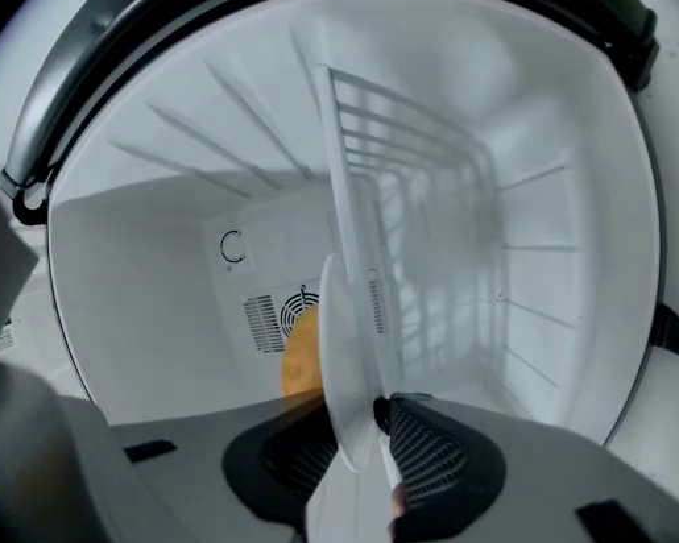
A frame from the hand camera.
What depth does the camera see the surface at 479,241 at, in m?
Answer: Around 0.224 m.
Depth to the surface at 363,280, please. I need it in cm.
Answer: Around 9.9 cm.
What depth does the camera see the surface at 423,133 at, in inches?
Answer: Around 5.9 in.
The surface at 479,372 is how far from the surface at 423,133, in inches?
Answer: Around 13.2 in.
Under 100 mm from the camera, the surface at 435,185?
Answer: No.
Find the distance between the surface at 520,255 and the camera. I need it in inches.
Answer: Around 6.3 in.
